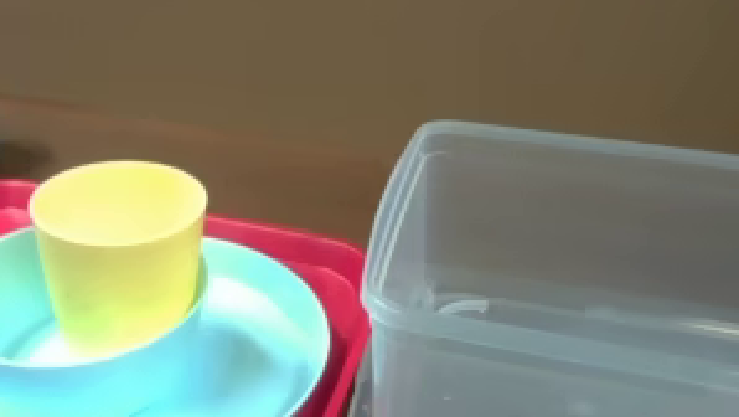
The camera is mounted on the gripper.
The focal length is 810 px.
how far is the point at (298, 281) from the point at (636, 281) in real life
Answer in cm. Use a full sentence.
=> distance from the point at (636, 281) to the point at (298, 281) is roughly 18 cm
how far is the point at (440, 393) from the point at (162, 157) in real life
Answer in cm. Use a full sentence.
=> distance from the point at (162, 157) to the point at (440, 393) is roughly 39 cm
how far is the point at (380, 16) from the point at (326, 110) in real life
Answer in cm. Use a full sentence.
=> distance from the point at (326, 110) to the point at (380, 16) is roughly 9 cm
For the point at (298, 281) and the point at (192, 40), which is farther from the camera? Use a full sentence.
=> Between the point at (298, 281) and the point at (192, 40), the object deeper in the scene is the point at (192, 40).
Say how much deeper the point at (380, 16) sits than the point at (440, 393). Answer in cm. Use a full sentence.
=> Along the optical axis, the point at (380, 16) is offset behind the point at (440, 393) by 31 cm.
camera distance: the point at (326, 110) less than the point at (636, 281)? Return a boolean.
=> False
